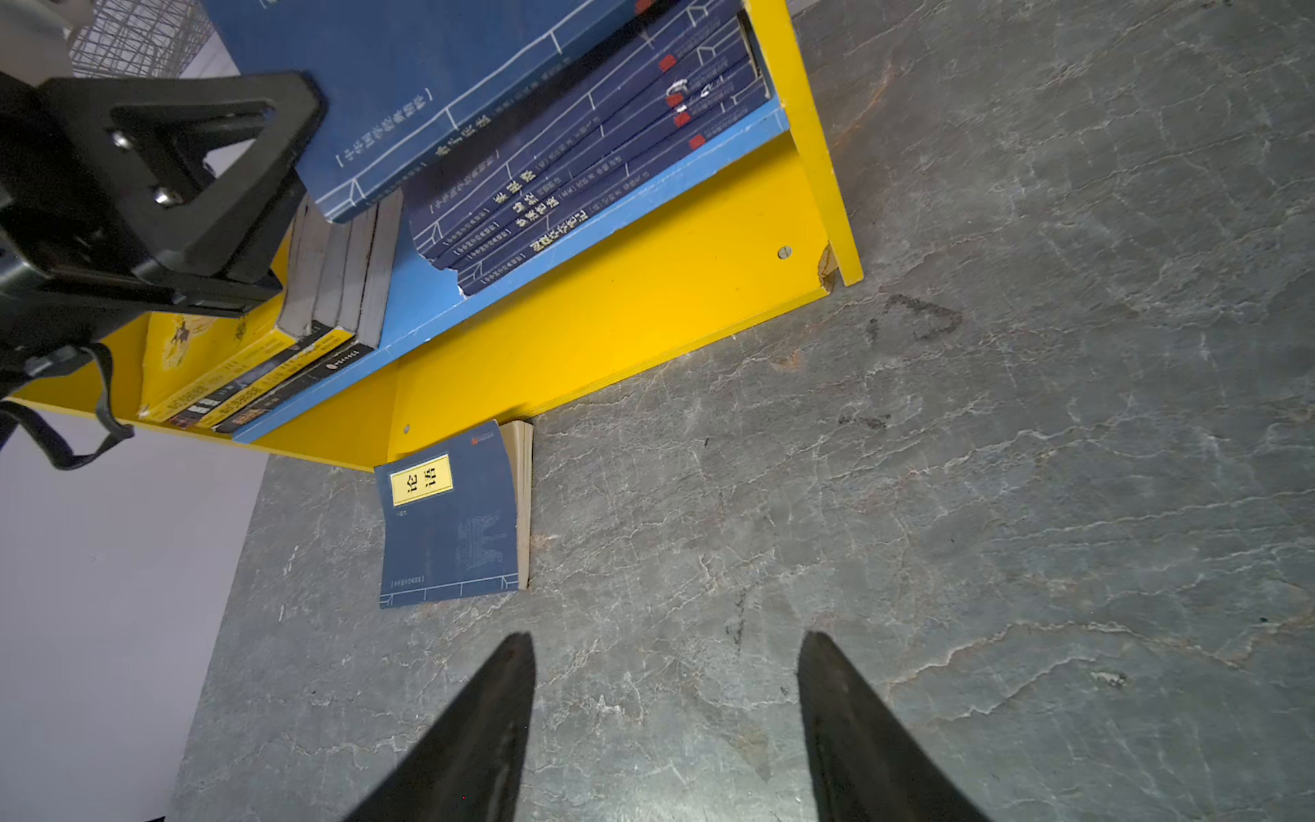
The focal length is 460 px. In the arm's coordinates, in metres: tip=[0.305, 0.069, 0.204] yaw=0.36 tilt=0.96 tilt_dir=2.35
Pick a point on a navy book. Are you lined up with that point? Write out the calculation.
Navy book: pixel (454, 518)
Going straight down, the gripper lands at: (842, 624)
Gap right in the image ≈ -0.318 m
Gap up in the image ≈ 0.072 m
Image right, in the arm's axes = (cos(yaw), sin(yaw)) = (cos(0.36), sin(0.36)) = (0.936, 0.352)
Image up, in the arm's axes = (-sin(yaw), cos(yaw)) = (-0.352, 0.936)
Move = gap right × image right + gap up × image up = -0.318 × (0.936, 0.352) + 0.072 × (-0.352, 0.936) = (-0.323, -0.045) m
Goal = tip + move = (0.305, 0.069) + (-0.323, -0.045) = (-0.018, 0.024) m
Length of the move = √((-0.323)² + (-0.045)²) = 0.326 m
Lined up (within 0.02 m)? 0.326 ≥ 0.02, so no
